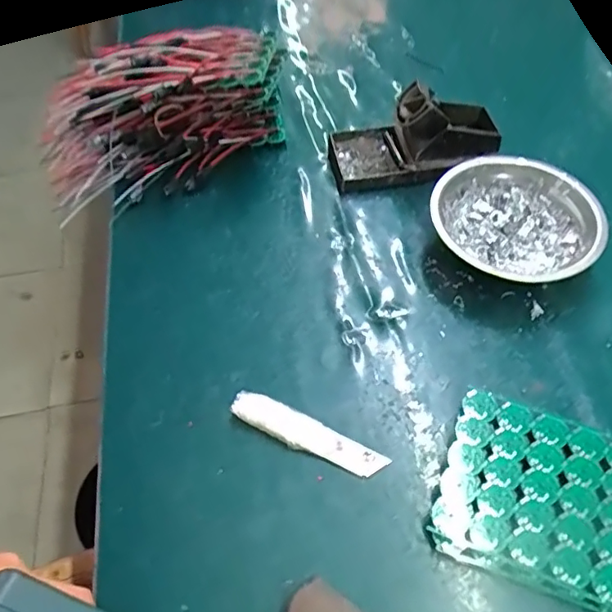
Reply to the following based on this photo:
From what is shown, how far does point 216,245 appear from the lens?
44.5 centimetres

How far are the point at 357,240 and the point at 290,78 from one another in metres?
0.18

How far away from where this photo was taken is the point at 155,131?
1.473 ft

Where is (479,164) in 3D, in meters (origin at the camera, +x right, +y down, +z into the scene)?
(0.143, -0.117, 0.436)

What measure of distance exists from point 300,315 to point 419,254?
11.6cm

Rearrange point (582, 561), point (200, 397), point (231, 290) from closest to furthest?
point (582, 561) → point (200, 397) → point (231, 290)

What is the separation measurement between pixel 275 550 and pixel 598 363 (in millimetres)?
255

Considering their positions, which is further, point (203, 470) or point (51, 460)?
point (51, 460)

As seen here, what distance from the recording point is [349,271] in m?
0.43

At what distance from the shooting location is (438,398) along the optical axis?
35.8cm

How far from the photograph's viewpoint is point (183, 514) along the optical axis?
327 mm

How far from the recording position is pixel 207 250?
443 mm

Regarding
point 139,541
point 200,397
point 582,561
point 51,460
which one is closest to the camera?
point 582,561

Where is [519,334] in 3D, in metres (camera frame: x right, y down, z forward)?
(0.157, 0.021, 0.388)

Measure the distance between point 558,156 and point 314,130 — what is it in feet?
0.77

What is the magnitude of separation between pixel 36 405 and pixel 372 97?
104.2cm

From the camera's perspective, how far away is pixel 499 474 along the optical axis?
1.034ft

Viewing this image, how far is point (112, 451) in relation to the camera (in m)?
0.36

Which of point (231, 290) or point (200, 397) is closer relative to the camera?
point (200, 397)

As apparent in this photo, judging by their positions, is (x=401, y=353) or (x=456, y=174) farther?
(x=456, y=174)

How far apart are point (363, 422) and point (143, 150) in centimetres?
30.8

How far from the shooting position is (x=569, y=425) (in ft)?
1.09

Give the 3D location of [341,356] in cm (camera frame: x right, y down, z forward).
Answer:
(2.6, 3.6, 38.1)
